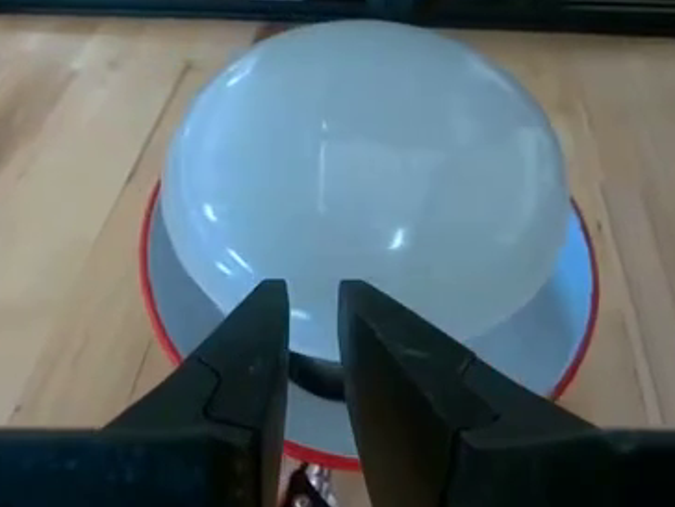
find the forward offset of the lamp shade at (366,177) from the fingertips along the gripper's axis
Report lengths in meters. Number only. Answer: 0.034
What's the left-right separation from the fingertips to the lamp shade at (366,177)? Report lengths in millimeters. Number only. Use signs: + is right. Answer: 14
